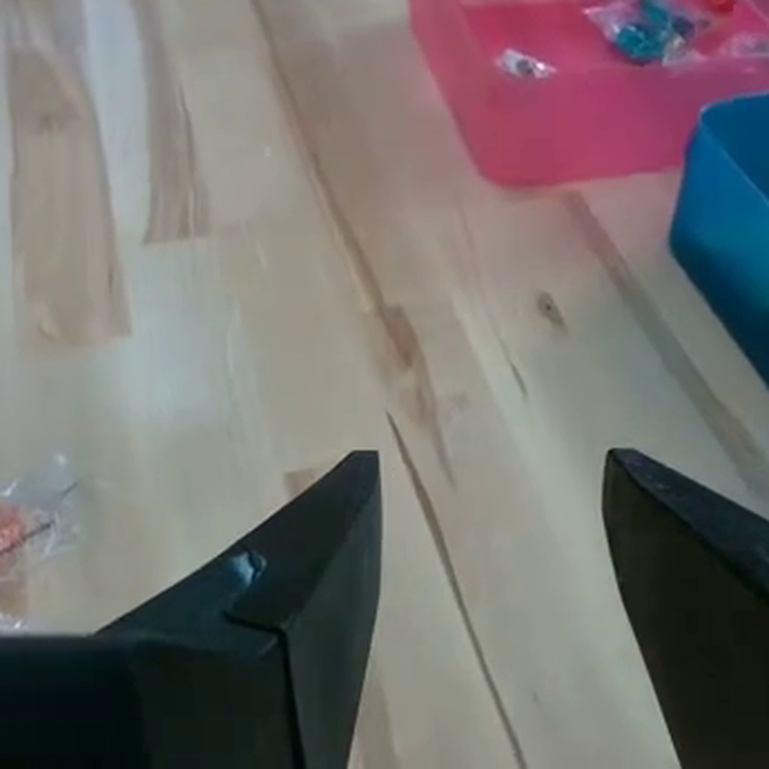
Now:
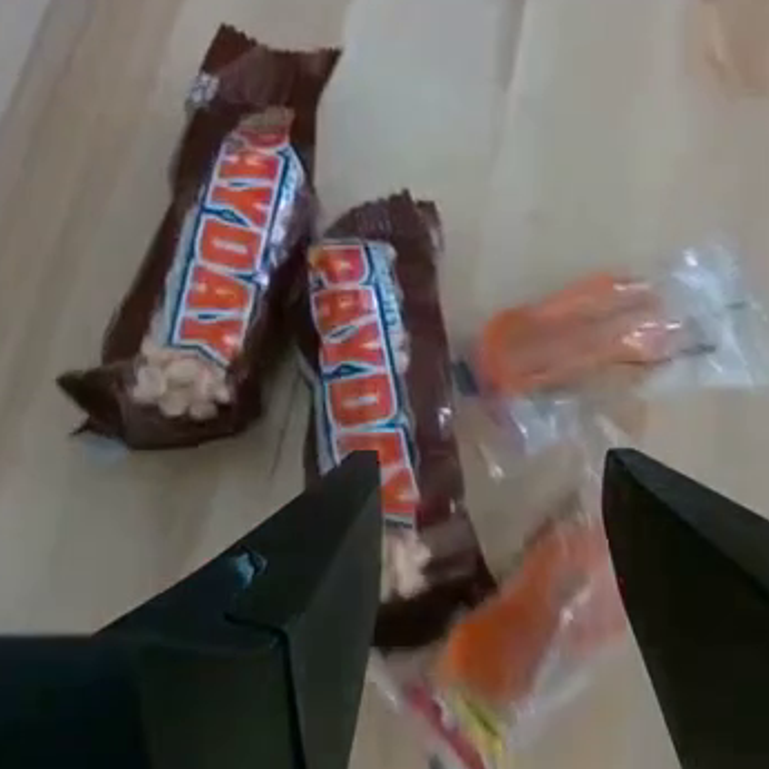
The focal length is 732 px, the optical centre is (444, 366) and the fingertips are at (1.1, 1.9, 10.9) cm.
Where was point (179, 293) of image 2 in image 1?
out of view
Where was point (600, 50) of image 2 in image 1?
out of view
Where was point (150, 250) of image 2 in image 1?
out of view
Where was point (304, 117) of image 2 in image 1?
out of view
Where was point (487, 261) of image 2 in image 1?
out of view
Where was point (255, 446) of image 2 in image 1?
out of view
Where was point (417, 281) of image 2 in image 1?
out of view
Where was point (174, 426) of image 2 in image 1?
out of view
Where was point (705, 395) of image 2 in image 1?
[55, 558]
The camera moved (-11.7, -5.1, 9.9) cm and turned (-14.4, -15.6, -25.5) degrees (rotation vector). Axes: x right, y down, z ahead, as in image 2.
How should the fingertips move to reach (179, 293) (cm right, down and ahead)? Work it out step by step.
Match in image 1: out of view, so can't triangulate
Depth ~ 14.1 cm
Right of the camera = (x - centre x) * depth / focal length = (179 - 444) * 14.1 / 732 = -5.1 cm
Down from the camera = (y - centre y) * depth / focal length = (293 - 366) * 14.1 / 732 = -1.4 cm
From the fingertips = (right, down, depth) - fingertips = (-5.1, -1.4, 14.1) - (1.1, 1.9, 10.9) = (-6.2, -3.3, 3.2) cm
Between the fingers? no
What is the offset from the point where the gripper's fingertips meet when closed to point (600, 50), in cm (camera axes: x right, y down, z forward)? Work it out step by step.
Match in image 1: out of view, so can't triangulate
Depth ~ 19.7 cm
Right of the camera = (x - centre x) * depth / focal length = (600 - 444) * 19.7 / 732 = 4.2 cm
Down from the camera = (y - centre y) * depth / focal length = (50 - 366) * 19.7 / 732 = -8.5 cm
From the fingertips = (right, down, depth) - fingertips = (4.2, -8.5, 19.7) - (1.1, 1.9, 10.9) = (3.1, -10.4, 8.8) cm
Between the fingers? no
